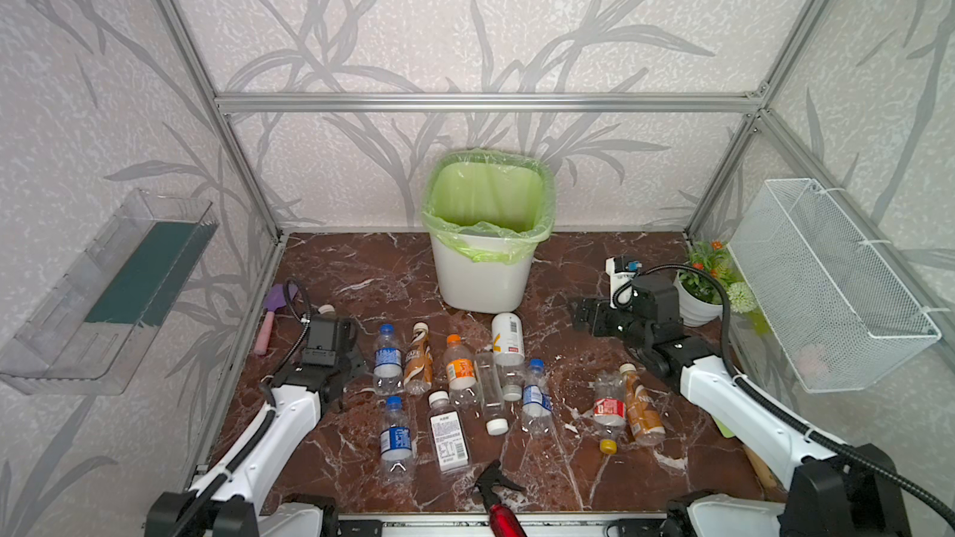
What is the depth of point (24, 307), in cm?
57.5
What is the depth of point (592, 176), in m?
1.17
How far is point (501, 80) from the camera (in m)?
0.96
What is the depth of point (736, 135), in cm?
104.6
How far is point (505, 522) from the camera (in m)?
0.75
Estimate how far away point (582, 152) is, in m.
1.10
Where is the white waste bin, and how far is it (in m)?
(466, 282), 0.975 m
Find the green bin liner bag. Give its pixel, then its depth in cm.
(494, 206), 106.3 cm
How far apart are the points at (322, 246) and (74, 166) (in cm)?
60.5
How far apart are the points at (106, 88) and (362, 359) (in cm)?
60.6
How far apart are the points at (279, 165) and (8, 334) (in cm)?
67.2
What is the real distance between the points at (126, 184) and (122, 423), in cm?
40.3
